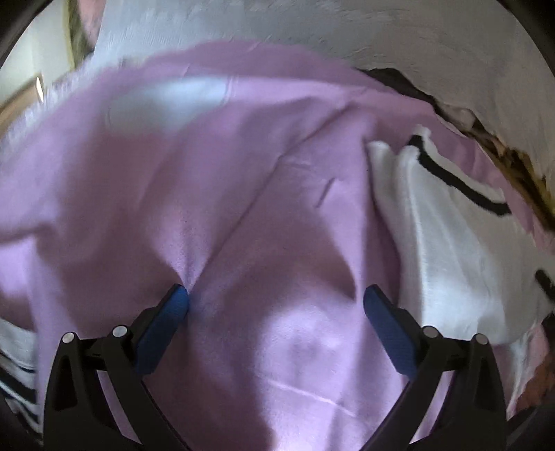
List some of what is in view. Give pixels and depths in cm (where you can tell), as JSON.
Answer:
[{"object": "lilac cloth", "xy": [225, 208], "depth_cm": 13.1}, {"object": "striped fabric", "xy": [14, 364]}]

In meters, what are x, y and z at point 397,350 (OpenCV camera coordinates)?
(0.051, 0.051, 0.068)

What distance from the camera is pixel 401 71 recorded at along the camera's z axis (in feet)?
1.116

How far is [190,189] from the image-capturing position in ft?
0.446

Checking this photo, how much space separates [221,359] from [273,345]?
0.026 metres

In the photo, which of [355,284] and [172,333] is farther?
[355,284]

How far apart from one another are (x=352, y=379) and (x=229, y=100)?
270mm

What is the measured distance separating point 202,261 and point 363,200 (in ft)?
0.393

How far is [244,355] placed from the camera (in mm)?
88

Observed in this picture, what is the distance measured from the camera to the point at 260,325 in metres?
0.096

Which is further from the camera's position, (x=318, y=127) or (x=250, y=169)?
(x=318, y=127)

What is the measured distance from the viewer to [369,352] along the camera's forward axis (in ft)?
0.337

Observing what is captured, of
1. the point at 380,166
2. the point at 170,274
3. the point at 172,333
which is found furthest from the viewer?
the point at 380,166

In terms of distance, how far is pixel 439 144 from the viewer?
25.8 centimetres

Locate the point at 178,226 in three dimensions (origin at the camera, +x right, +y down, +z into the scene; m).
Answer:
(-0.059, -0.001, 0.119)

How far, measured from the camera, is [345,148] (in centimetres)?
17.5

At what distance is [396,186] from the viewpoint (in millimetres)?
160

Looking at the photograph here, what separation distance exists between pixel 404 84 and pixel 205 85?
46.3 cm
